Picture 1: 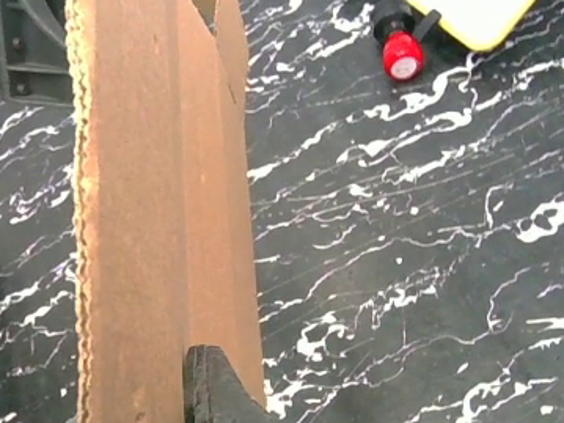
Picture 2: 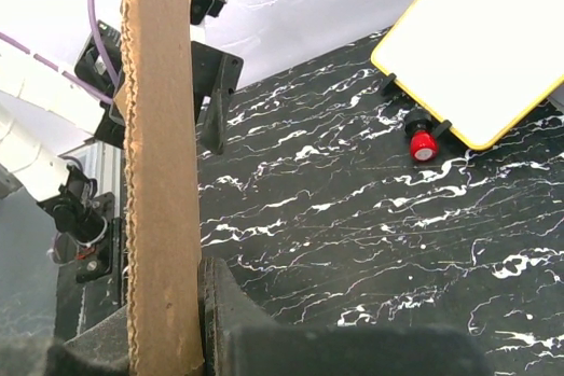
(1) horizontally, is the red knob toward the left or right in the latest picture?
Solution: Right
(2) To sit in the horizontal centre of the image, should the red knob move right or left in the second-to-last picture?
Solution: Left
